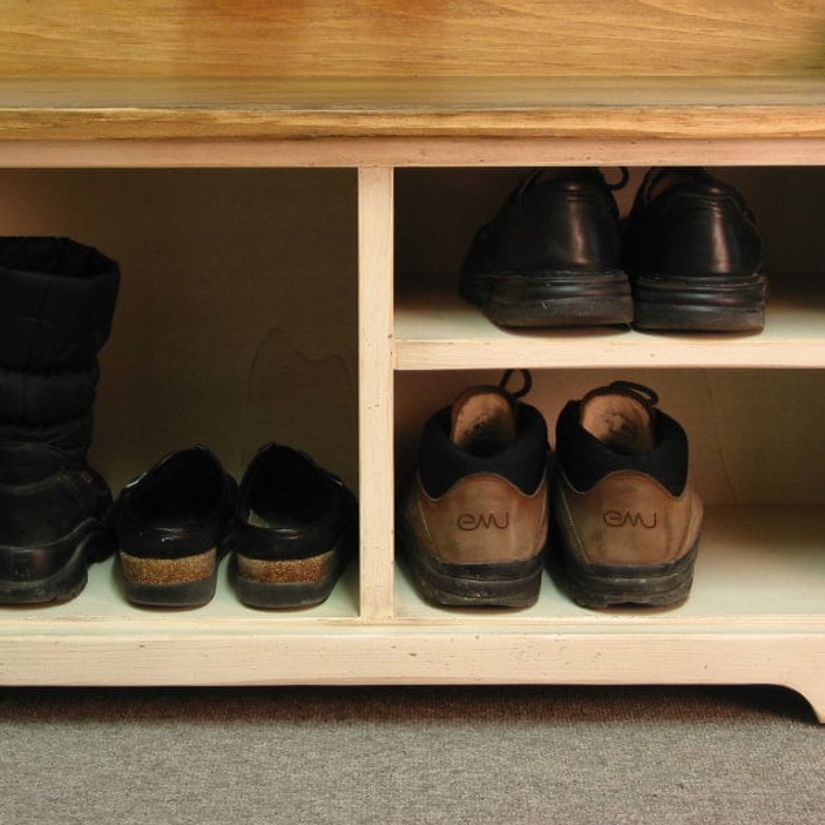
<question>the brown suede sneaker seen at (480, 501), width
Report lengths in metres.</question>
<answer>Approximately 0.10 m</answer>
<question>Edge to edge, how wide is the black leather dress shoe seen at (552, 255), in metres?</question>
<answer>Approximately 0.12 m</answer>
<question>Estimate how far from the lens the black leather dress shoe seen at (552, 255) is. Report lengths in metres.</question>
<answer>Approximately 1.64 m</answer>
